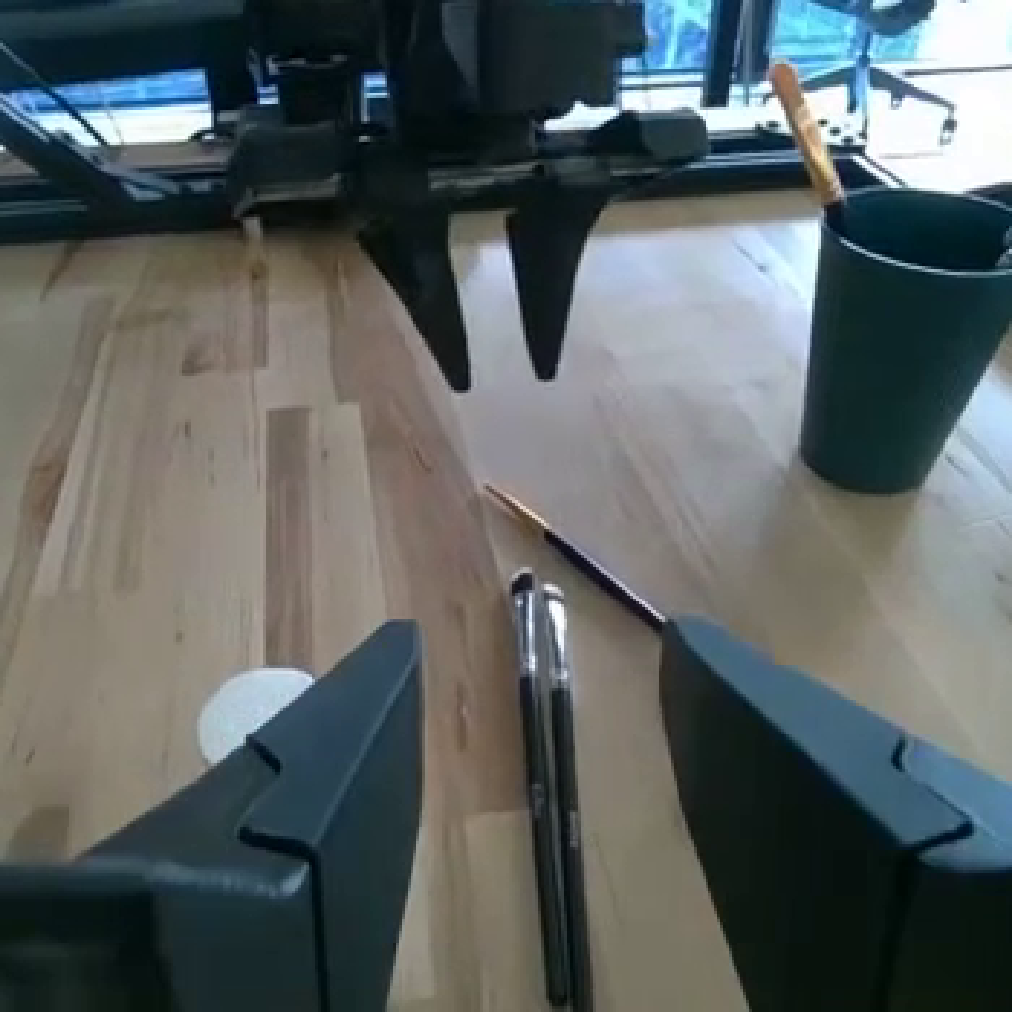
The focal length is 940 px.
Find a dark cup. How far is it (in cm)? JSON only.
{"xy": [918, 305], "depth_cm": 33.1}
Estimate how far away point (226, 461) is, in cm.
41.7
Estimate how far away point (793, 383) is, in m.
0.47
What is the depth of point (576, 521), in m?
0.38
